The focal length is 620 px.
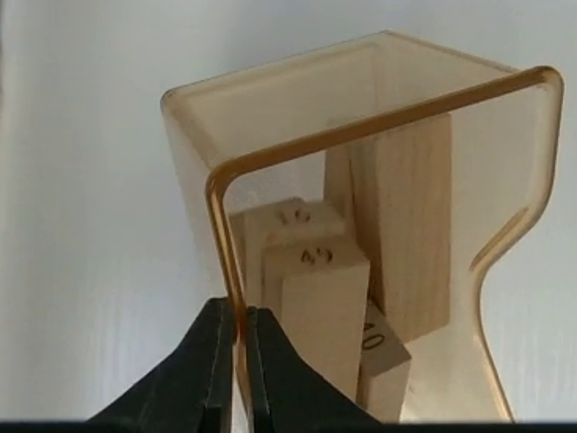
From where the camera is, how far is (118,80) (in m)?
0.324

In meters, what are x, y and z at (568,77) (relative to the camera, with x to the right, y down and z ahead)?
(0.135, -0.067, 0.308)

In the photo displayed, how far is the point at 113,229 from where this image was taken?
322 mm

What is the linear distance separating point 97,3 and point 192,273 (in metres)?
0.153

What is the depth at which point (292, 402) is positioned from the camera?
3.43 inches

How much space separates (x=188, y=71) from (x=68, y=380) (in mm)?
177

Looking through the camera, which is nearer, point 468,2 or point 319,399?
point 319,399

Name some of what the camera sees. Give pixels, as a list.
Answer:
- translucent tan tray [519, 168]

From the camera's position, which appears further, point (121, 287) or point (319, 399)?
point (121, 287)

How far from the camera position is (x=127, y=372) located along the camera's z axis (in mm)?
319

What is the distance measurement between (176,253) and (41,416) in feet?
0.382

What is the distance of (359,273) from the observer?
16.8cm

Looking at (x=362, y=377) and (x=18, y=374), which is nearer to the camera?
(x=362, y=377)

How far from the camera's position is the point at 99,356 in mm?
321

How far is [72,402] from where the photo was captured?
321 millimetres

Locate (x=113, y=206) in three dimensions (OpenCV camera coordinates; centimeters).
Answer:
(-9.3, -0.5, 32.3)

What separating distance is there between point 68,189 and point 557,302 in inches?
10.04

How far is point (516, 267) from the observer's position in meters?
0.307
